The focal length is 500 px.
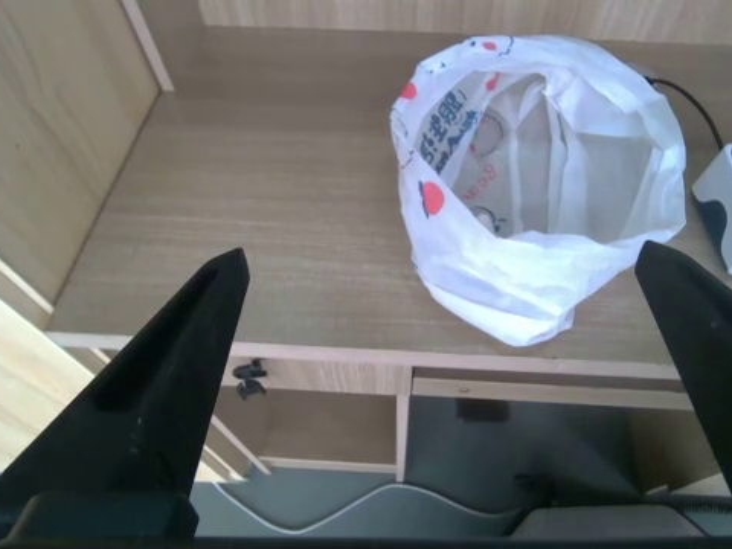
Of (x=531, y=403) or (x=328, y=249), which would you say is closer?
(x=328, y=249)

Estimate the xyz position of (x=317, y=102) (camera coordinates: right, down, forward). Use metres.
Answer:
(-0.054, -0.198, 0.581)

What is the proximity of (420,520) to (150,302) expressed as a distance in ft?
2.440

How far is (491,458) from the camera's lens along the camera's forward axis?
1.010 metres

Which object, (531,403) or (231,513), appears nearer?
(231,513)

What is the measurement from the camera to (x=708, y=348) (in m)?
0.095

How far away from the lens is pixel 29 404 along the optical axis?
2.041 feet

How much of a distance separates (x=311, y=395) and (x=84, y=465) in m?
0.945

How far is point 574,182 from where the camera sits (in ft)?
1.622

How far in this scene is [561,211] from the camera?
47.7 centimetres

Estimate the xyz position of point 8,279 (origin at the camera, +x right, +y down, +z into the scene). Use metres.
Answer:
(-0.278, 0.004, 0.402)

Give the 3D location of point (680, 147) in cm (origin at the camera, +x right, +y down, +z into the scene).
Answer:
(28.9, -11.7, 43.9)

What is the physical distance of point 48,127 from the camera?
16.86 inches

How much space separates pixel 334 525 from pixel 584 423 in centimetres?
56.4

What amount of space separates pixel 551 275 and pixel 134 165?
1.401 ft

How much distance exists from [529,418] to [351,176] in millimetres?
774

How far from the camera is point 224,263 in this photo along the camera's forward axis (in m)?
0.121

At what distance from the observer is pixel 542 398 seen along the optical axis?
51.8cm

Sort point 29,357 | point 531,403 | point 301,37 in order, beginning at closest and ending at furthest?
point 29,357 → point 301,37 → point 531,403

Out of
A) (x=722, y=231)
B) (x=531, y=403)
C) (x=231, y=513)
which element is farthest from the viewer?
(x=531, y=403)

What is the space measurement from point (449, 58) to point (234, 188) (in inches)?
9.72

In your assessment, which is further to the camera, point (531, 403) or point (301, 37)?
point (531, 403)

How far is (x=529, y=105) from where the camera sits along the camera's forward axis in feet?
1.806
